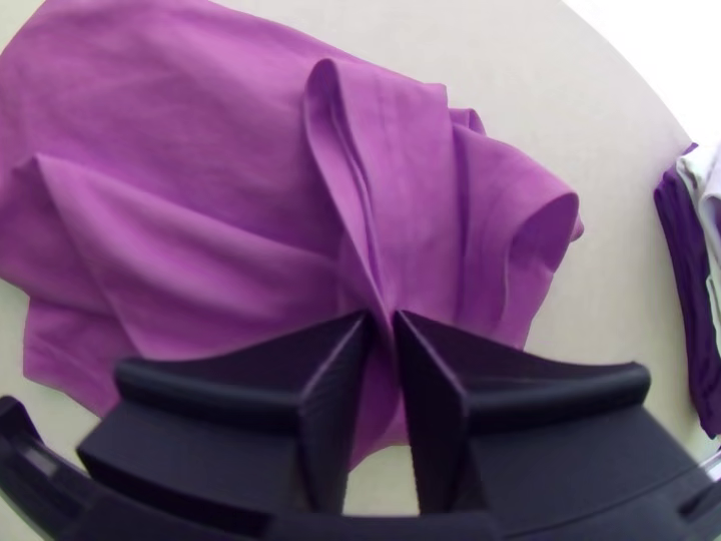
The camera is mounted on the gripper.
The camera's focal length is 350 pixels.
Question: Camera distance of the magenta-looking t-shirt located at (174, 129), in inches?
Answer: 4.4 inches

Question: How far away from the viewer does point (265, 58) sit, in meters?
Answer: 0.118 meters

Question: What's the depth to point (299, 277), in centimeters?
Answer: 12.0 centimeters

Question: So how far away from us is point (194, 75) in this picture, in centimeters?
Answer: 10.8 centimeters

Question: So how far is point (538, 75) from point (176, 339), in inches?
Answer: 10.2 inches

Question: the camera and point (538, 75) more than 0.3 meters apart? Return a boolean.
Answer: False

